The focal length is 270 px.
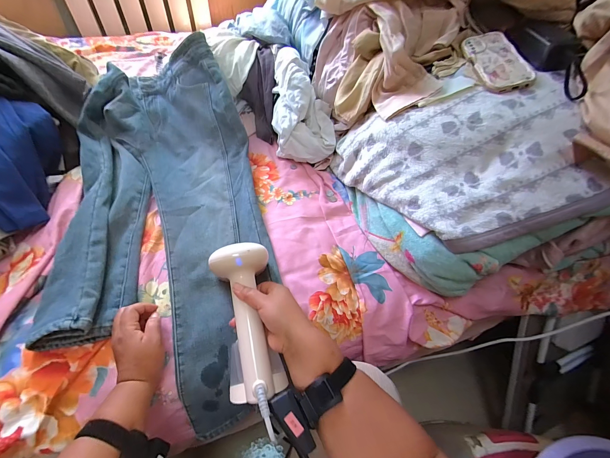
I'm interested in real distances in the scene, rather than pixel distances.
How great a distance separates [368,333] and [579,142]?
0.49 meters

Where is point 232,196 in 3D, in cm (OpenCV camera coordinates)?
(-16.9, -7.6, 63.8)

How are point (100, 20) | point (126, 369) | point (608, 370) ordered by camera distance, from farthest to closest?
point (100, 20) → point (608, 370) → point (126, 369)

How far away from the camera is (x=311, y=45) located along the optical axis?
753 mm

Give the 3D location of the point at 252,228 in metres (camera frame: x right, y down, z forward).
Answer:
(-0.111, 0.000, 0.578)

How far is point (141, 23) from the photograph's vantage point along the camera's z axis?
132.1 cm

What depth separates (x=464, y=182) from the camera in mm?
487

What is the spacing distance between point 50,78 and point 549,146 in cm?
105.2

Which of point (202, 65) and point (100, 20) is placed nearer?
point (202, 65)

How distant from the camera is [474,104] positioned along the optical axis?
1.705ft

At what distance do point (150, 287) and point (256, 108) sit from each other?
0.54 m

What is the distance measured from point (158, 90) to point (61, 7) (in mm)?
1015

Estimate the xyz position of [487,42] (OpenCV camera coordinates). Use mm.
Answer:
(389, -398, 585)

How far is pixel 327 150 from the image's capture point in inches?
27.94

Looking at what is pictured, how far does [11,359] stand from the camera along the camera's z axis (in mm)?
409

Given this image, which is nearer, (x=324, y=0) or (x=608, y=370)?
(x=324, y=0)

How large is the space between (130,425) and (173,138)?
0.64 metres

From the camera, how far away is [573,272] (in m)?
0.62

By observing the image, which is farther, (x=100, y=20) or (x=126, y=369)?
(x=100, y=20)

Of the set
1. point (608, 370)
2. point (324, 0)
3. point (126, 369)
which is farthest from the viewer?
point (608, 370)

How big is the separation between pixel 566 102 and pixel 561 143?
0.09 metres

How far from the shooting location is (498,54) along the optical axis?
1.837 feet

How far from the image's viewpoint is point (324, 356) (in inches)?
14.08
